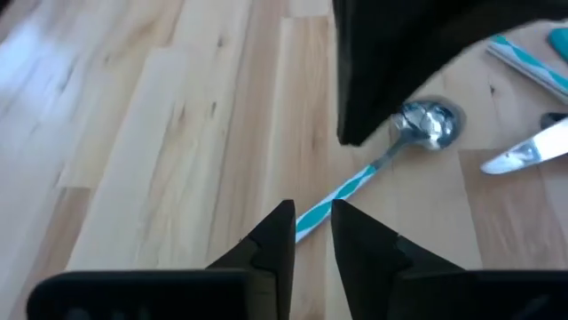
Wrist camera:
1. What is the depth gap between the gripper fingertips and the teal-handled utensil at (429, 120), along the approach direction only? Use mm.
about 93 millimeters
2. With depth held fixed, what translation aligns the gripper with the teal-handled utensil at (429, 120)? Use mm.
right: 84 millimeters / up: 17 millimeters
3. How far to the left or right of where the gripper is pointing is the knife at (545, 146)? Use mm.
right: 140 millimeters
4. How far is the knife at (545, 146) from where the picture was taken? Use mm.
about 166 millimeters
